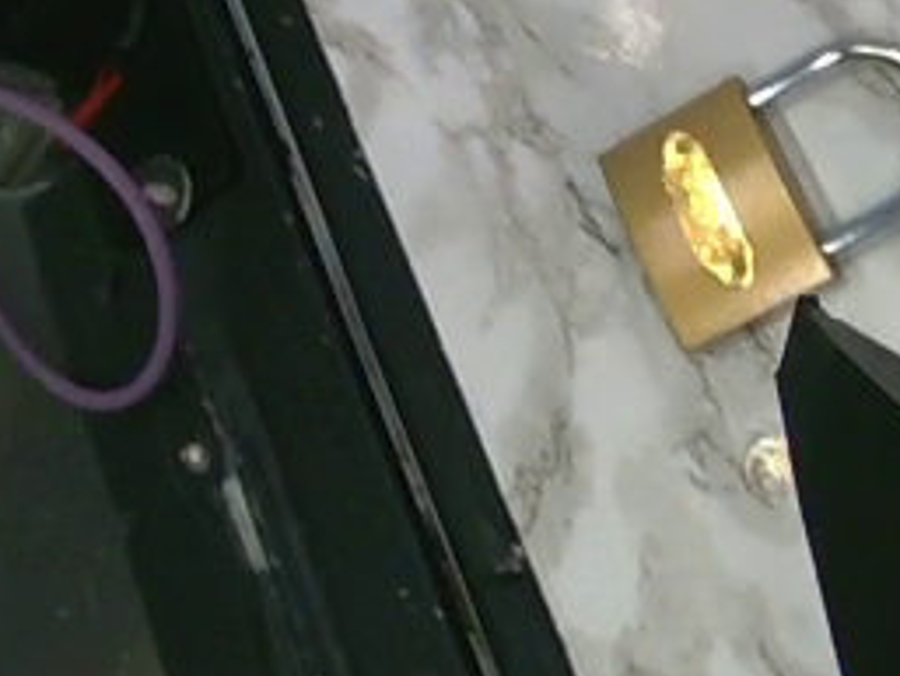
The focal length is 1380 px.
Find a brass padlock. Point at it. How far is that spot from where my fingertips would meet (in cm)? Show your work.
Where the fingertips would meet: pixel (390, 344), depth: about 14.9 cm
Brass padlock: pixel (730, 243), depth: about 39.5 cm
Forward = object depth - fingertip depth = 39.5 - 14.9 = 24.6 cm
Right of the fingertips: about 8.7 cm
Down from the fingertips: about 0.4 cm
Total distance = sqrt(forward^2 + right^2 + down^2) = sqrt(24.6^2 + 8.7^2 + 0.4^2) = 26.1 cm
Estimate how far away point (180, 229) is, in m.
0.533
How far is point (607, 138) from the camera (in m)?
0.439
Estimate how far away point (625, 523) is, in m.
0.421
